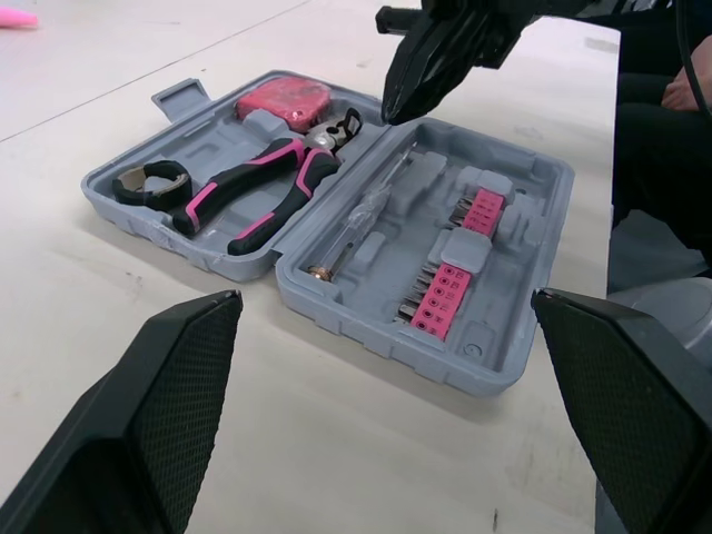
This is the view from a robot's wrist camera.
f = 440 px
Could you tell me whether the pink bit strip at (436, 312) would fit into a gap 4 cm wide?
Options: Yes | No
Yes
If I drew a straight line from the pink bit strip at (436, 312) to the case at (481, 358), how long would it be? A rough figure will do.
3 cm
